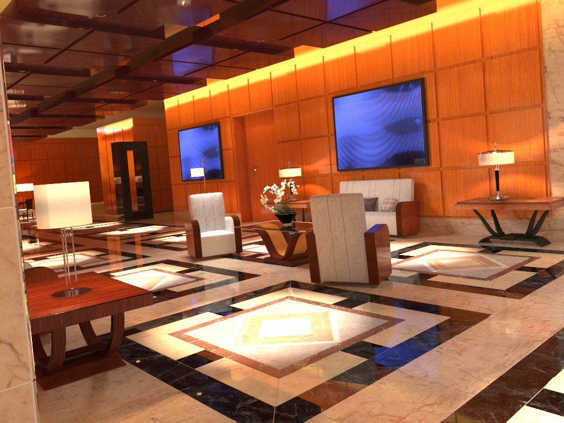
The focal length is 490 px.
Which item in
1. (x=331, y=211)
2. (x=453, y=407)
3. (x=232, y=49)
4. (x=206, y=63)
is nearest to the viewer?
(x=453, y=407)

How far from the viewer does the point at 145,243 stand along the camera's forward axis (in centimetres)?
963

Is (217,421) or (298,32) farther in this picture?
(298,32)

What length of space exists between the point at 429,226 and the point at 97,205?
21899 millimetres

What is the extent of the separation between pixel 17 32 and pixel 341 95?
5509mm

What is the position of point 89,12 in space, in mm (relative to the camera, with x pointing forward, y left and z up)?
(6077, 2397, 2229)

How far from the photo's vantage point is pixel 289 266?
248 inches

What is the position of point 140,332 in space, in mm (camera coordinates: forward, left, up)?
(4029, 1166, -1159)

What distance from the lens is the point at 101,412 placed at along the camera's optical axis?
2676mm

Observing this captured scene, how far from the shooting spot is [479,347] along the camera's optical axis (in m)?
3.17

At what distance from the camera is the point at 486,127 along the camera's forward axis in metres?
7.38

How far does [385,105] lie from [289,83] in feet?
8.44

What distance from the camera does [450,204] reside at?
791cm

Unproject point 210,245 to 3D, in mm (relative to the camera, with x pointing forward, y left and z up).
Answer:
(7237, 1066, -800)

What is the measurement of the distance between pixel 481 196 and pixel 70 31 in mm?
6357

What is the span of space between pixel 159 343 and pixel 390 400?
1.90 meters

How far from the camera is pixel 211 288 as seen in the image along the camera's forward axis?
5406 millimetres

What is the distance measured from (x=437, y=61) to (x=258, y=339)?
19.5ft

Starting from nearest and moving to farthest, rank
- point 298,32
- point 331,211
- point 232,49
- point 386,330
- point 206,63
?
point 386,330 < point 331,211 < point 298,32 < point 232,49 < point 206,63

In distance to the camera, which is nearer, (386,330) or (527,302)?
(386,330)

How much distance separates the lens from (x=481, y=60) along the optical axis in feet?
24.1

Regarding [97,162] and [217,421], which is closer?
[217,421]

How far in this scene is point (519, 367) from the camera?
9.31ft
